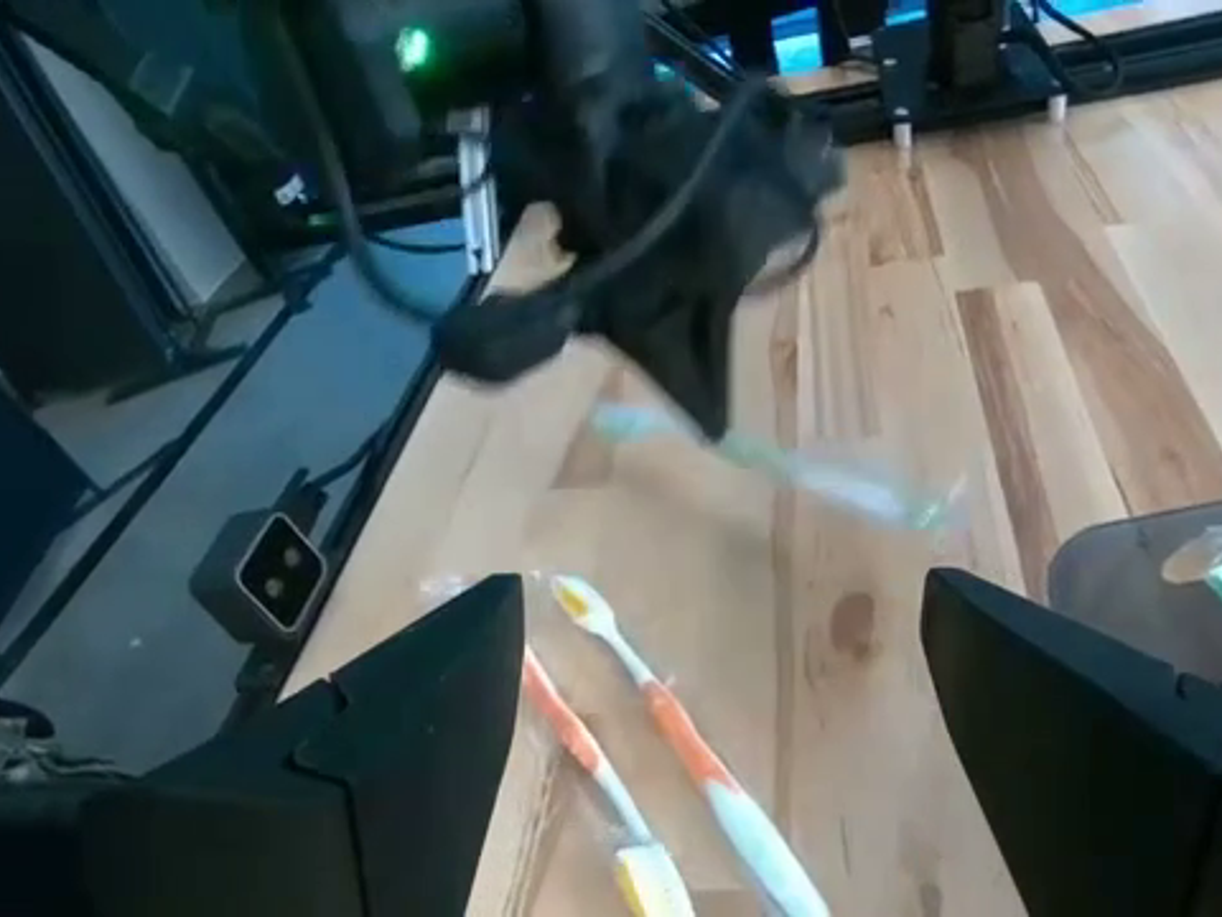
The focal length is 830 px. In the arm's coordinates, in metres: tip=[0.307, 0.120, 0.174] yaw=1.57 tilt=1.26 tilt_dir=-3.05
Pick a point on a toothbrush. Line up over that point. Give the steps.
Toothbrush: at (810, 477)
Where the gripper would land: below the image
Offset right in the image: about 0.012 m
Offset up in the image: about 0.218 m
Image right, in the arm's axes = (cos(yaw), sin(yaw)) = (cos(1.57), sin(1.57)) = (0.001, 1.000)
Image up, in the arm's axes = (-sin(yaw), cos(yaw)) = (-1.000, 0.001)
Move = offset right * image right + offset up * image up = 0.012 * (0.001, 1.000) + 0.218 * (-1.000, 0.001) = (-0.218, 0.012) m
Target = tip + move = (0.307, 0.120) + (-0.218, 0.012) = (0.089, 0.132) m
Distance to move = sqrt((-0.218)^2 + 0.012^2) = 0.218 m
Lined up already (within 0.02 m)? 0.218 >= 0.02, so no
